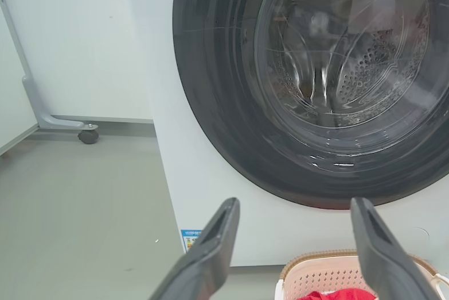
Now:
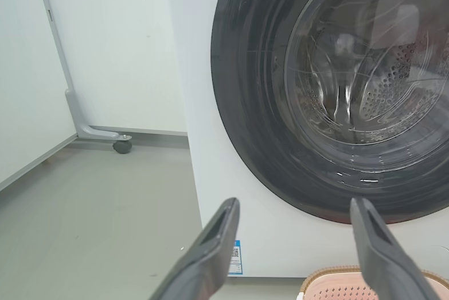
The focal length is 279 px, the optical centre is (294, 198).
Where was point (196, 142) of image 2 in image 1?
[163, 129]
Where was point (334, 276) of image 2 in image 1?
[313, 261]
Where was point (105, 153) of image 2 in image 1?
[70, 144]
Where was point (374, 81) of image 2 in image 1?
[351, 63]
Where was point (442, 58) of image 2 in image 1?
[418, 38]
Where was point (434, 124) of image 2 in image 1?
[411, 105]
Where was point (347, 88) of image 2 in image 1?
[323, 70]
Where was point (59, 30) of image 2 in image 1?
[12, 11]
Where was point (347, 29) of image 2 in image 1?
[321, 7]
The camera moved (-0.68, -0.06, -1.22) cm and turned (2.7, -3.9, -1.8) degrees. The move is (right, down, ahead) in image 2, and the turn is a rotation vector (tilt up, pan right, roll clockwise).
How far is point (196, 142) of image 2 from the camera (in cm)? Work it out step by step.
Same point in image 1: (163, 129)
Lens distortion: small
Without the rotation = (163, 129) rotated by (-2.7, 3.9, 1.8) degrees = (189, 141)
Parallax in x = 189 - 196 = -7 px, too small to triangulate
Depth by eye ≈ 45.2 cm
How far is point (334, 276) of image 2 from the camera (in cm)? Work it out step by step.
Same point in image 1: (313, 261)
Lens distortion: small
Without the rotation = (313, 261) rotated by (-2.7, 3.9, 1.8) degrees = (330, 276)
Parallax in x = 330 - 334 = -4 px, too small to triangulate
Depth by eye ≈ 50.8 cm
